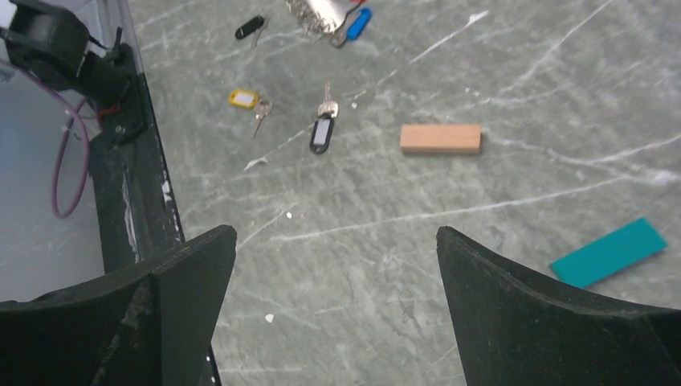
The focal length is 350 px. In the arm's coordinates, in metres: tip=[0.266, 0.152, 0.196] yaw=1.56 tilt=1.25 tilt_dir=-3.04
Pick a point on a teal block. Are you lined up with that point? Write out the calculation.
Teal block: pixel (634, 241)
Where the gripper would land if it went straight down: (408, 281)
Gap right in the image ~ 0.174 m
Gap up in the image ~ 0.021 m
Image right, in the arm's axes = (cos(yaw), sin(yaw)) = (cos(1.56), sin(1.56)) = (0.011, 1.000)
Image up, in the arm's axes = (-sin(yaw), cos(yaw)) = (-1.000, 0.011)
Move = gap right * image right + gap up * image up = 0.174 * (0.011, 1.000) + 0.021 * (-1.000, 0.011) = (-0.019, 0.174) m
Target = tip + move = (0.266, 0.152) + (-0.019, 0.174) = (0.247, 0.326) m
Length of the move = sqrt((-0.019)**2 + 0.174**2) = 0.175 m
Lined up (within 0.02 m)? 0.175 >= 0.02, so no
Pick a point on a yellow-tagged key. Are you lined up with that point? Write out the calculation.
Yellow-tagged key: pixel (244, 98)
Where the gripper would land if it went straight down: (408, 281)
Gap right in the image ~ -0.197 m
Gap up in the image ~ 0.238 m
Image right, in the arm's axes = (cos(yaw), sin(yaw)) = (cos(1.56), sin(1.56)) = (0.011, 1.000)
Image up, in the arm's axes = (-sin(yaw), cos(yaw)) = (-1.000, 0.011)
Move = gap right * image right + gap up * image up = -0.197 * (0.011, 1.000) + 0.238 * (-1.000, 0.011) = (-0.240, -0.194) m
Target = tip + move = (0.266, 0.152) + (-0.240, -0.194) = (0.026, -0.042) m
Length of the move = sqrt((-0.240)**2 + (-0.194)**2) = 0.309 m
Lined up (within 0.02 m)? 0.309 >= 0.02, so no
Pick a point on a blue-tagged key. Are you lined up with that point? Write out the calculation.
Blue-tagged key: pixel (360, 23)
Where the gripper would land if it went straight down: (408, 281)
Gap right in the image ~ -0.037 m
Gap up in the image ~ 0.309 m
Image right, in the arm's axes = (cos(yaw), sin(yaw)) = (cos(1.56), sin(1.56)) = (0.011, 1.000)
Image up, in the arm's axes = (-sin(yaw), cos(yaw)) = (-1.000, 0.011)
Move = gap right * image right + gap up * image up = -0.037 * (0.011, 1.000) + 0.309 * (-1.000, 0.011) = (-0.309, -0.034) m
Target = tip + move = (0.266, 0.152) + (-0.309, -0.034) = (-0.043, 0.118) m
Length of the move = sqrt((-0.309)**2 + (-0.034)**2) = 0.311 m
Lined up (within 0.02 m)? 0.311 >= 0.02, so no
